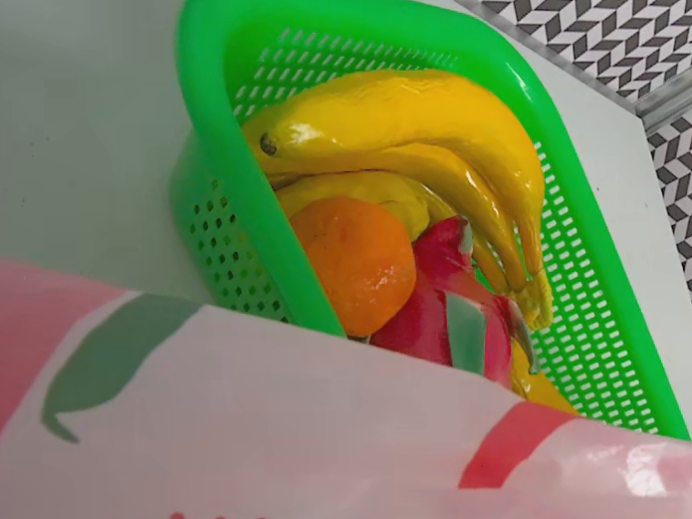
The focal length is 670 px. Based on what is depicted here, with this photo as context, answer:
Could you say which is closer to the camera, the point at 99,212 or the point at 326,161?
the point at 326,161

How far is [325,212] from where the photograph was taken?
33.5cm

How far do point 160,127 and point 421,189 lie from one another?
0.427 feet

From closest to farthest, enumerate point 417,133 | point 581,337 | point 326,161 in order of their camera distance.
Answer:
point 326,161, point 417,133, point 581,337

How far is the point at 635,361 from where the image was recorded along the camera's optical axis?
1.436ft

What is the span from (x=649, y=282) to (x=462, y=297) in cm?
41.7

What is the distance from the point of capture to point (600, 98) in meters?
0.786

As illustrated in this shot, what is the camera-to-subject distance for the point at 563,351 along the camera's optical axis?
1.574 ft

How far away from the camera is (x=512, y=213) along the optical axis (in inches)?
16.74

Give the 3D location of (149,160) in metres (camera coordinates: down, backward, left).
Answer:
(-0.039, -0.409, 0.085)

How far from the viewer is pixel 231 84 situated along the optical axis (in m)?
0.372

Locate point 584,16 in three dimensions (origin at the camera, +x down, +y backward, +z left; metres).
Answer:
(-0.233, -0.705, -0.239)

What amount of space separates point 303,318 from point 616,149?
1.882 ft

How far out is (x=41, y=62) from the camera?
39.9 cm

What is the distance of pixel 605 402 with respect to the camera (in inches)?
18.07

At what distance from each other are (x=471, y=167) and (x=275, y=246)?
6.05 inches

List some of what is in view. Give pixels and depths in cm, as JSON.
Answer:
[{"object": "pink dragon fruit", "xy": [439, 302], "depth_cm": 35.0}]
